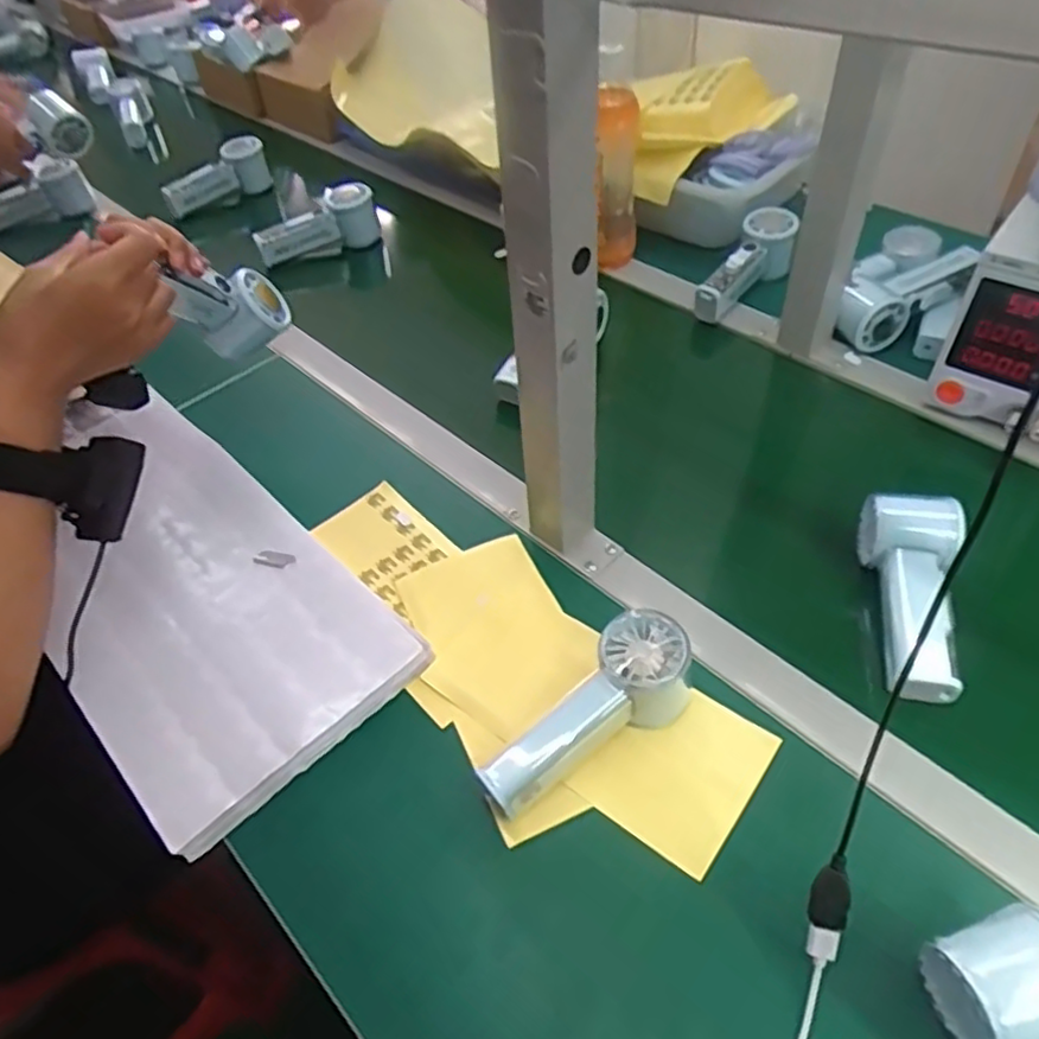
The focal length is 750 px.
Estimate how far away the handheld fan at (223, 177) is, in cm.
104.0
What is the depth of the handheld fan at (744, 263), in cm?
80.3
